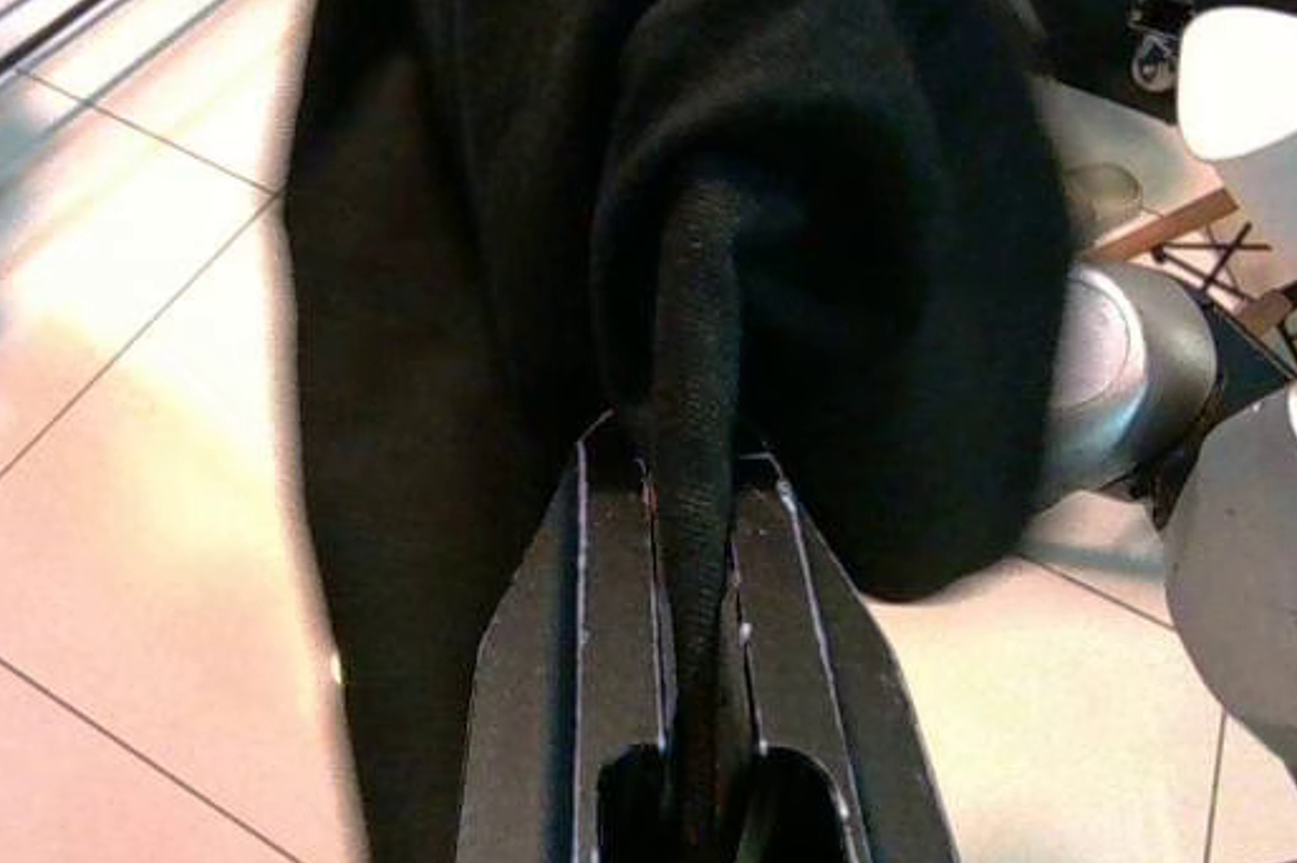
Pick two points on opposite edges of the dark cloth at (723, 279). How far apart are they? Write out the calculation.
True size ≈ 10.4 cm
Endpoints: (300, 312), (1065, 254)
Size in pixels = √((1065 - 300)² + (312 - 254)²) = 767 px
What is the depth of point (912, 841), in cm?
6.1
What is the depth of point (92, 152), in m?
1.19
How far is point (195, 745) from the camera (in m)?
0.84
